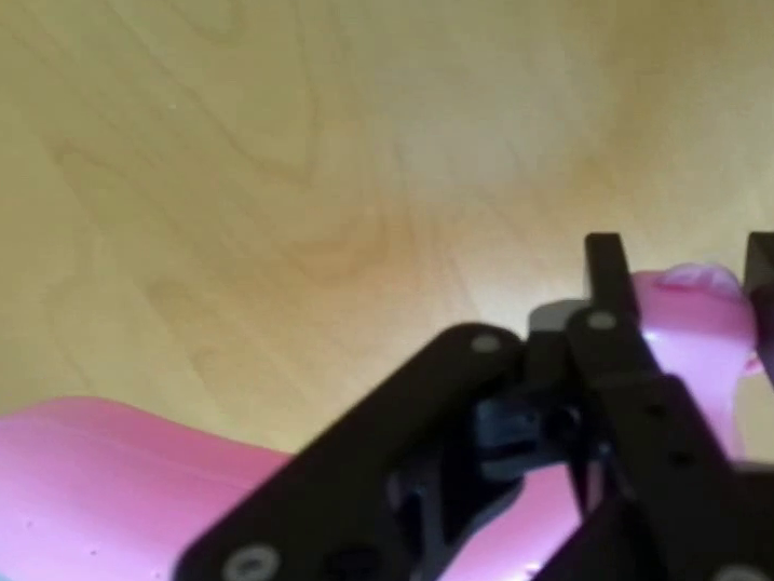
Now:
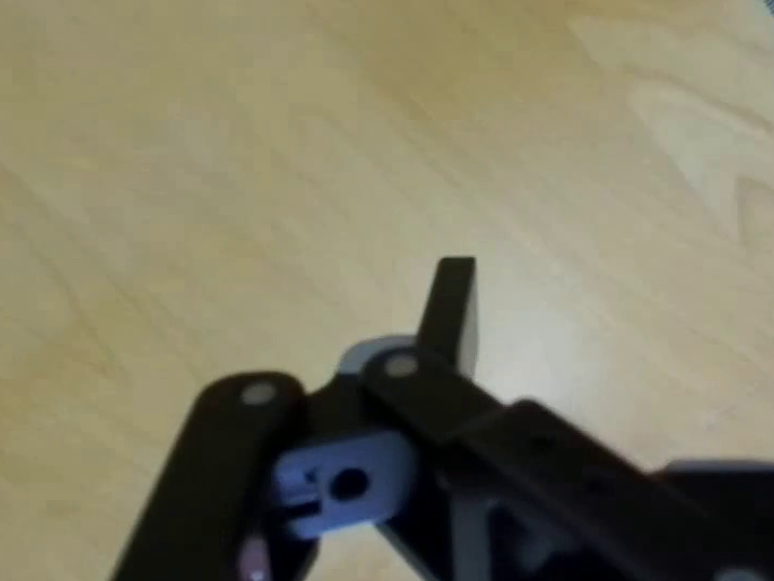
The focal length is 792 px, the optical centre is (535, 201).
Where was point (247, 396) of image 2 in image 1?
on the gripper
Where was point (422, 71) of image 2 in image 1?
out of view
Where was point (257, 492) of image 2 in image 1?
on the gripper
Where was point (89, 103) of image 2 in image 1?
out of view
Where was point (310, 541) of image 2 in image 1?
on the gripper
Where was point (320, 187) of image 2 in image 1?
out of view
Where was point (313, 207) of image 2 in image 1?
out of view
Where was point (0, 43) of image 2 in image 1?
out of view
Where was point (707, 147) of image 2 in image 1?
out of view
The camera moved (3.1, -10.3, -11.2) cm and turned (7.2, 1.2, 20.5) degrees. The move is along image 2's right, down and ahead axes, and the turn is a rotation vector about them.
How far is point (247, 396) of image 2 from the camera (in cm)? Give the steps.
In image 1: it moves with the camera, so can't triangulate
Depth ≈ 10.4 cm
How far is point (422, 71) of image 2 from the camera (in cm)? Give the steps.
In image 1: out of view, so can't triangulate
Depth ≈ 30.7 cm
